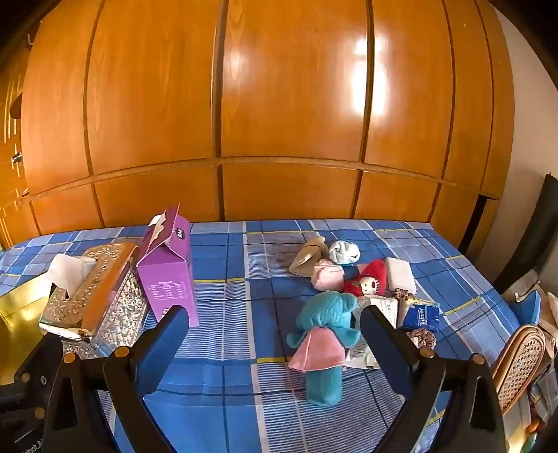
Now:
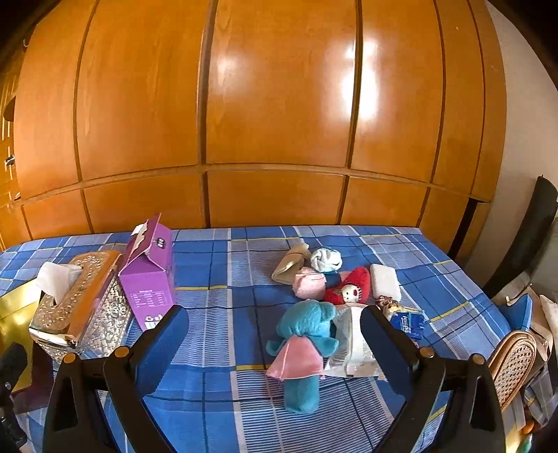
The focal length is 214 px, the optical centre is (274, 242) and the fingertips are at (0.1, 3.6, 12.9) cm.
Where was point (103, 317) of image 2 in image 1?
[119, 310]
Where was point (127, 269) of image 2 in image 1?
[146, 259]
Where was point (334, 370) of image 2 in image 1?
[355, 361]
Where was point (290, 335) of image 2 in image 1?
[311, 327]
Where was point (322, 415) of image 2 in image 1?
[344, 407]
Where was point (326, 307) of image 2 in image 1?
[348, 298]
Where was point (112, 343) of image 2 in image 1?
[128, 336]
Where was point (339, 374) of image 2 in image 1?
[359, 366]
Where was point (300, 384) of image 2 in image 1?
[322, 376]
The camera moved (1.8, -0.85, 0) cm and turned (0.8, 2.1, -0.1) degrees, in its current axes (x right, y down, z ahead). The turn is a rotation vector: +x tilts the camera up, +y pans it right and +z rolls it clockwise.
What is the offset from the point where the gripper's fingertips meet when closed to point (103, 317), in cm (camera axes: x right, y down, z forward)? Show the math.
Same point in image 1: (119, 310)
Lens distortion: too large to triangulate
Depth ≈ 20.5 cm
Right of the camera ≈ -22.8 cm
Down from the camera ≈ 10.1 cm
From the fingertips = (right, down, depth) − fingertips = (-22.8, 10.1, 20.5) − (0.1, 3.6, 12.9) = (-22.9, 6.5, 7.6) cm
If I closed now, would that point be between the fingertips? no
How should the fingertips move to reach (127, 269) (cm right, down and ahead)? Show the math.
Same point in image 1: (146, 259)
Lens distortion: too large to triangulate
Depth ≈ 21.6 cm
Right of the camera ≈ -18.1 cm
Down from the camera ≈ 3.3 cm
From the fingertips = (right, down, depth) − fingertips = (-18.1, 3.3, 21.6) − (0.1, 3.6, 12.9) = (-18.2, -0.3, 8.7) cm
If I closed now, would that point be between the fingertips? no
